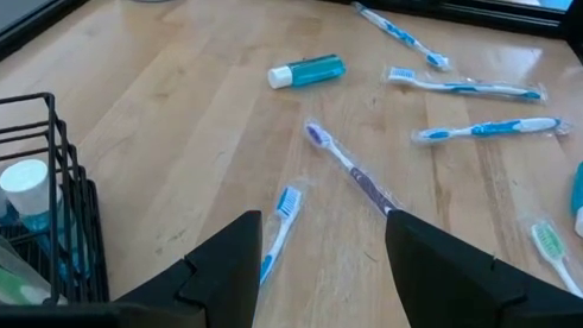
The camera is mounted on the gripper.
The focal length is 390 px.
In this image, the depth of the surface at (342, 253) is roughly 29.5 cm.
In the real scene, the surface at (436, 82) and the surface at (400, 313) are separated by 31.0 cm, point to point.
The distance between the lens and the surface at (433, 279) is 7.9 cm.
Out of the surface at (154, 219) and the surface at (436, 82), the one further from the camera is the surface at (436, 82).
